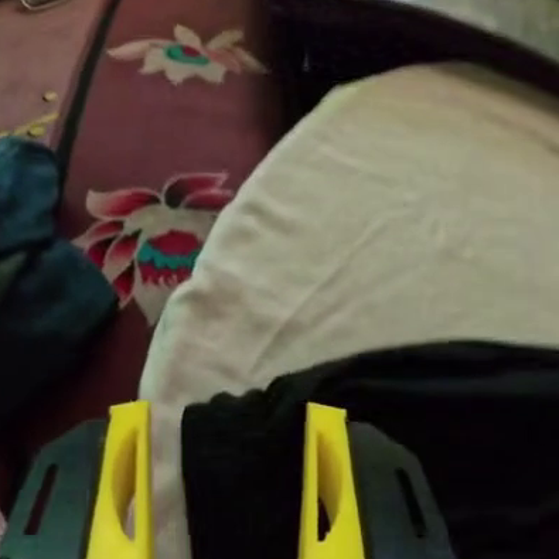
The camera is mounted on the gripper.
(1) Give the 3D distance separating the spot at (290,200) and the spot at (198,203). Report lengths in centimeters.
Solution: Somewhere around 12 centimeters.
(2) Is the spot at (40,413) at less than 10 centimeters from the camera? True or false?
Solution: false
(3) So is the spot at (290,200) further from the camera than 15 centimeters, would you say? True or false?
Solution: true
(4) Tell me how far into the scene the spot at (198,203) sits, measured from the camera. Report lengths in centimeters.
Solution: 42 centimeters, roughly.
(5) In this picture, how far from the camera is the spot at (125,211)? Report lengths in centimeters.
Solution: I'd say 40 centimeters.
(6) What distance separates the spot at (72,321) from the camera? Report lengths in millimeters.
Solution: Close to 304 millimeters.
